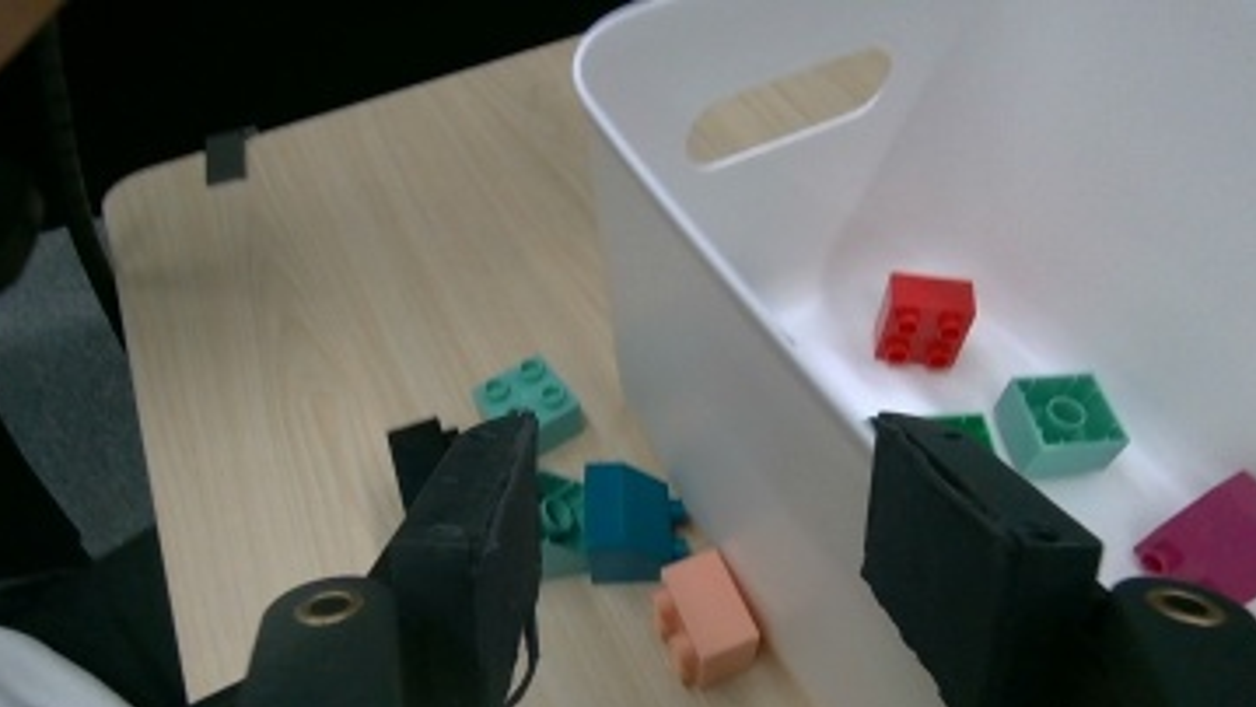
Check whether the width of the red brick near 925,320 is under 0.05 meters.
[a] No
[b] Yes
[b] Yes
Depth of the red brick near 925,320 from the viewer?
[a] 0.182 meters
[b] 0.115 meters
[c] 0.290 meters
[c] 0.290 meters
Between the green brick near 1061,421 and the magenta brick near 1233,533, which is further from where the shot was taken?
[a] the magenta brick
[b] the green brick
[b] the green brick
